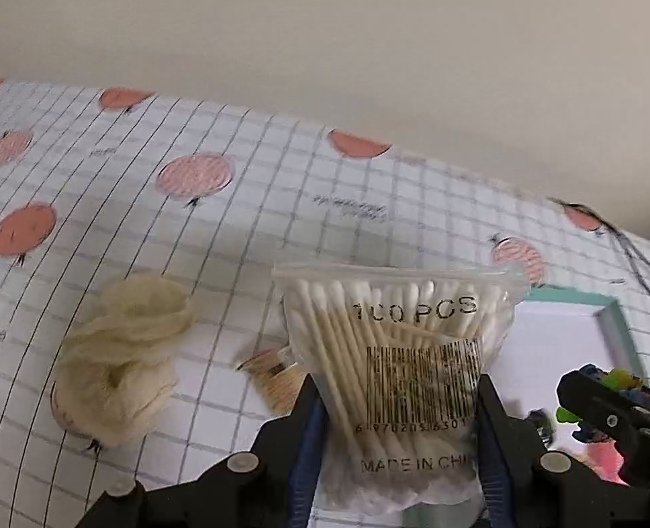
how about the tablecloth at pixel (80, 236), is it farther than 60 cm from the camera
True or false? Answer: false
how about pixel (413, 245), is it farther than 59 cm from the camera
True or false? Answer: false
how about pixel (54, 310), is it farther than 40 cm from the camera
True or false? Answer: false
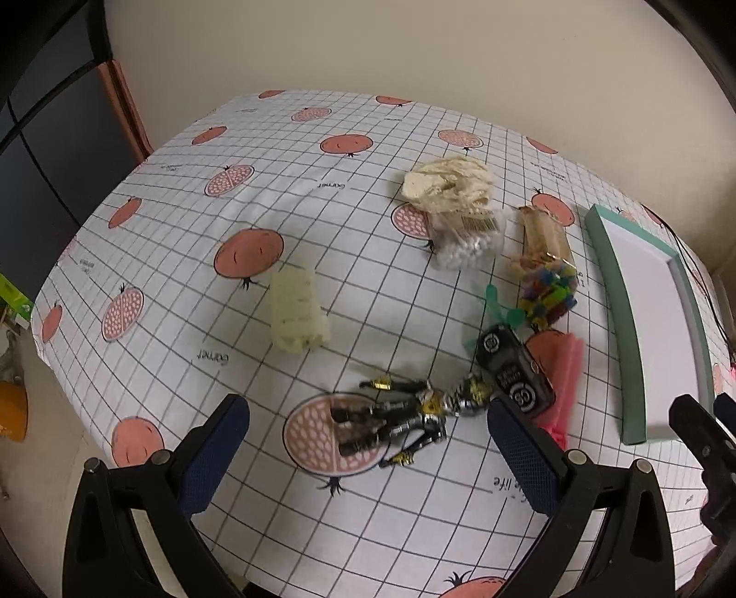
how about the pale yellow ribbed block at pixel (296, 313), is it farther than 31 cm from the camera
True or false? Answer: false
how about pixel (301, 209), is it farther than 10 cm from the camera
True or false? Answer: true
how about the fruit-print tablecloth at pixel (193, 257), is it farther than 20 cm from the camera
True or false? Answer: true
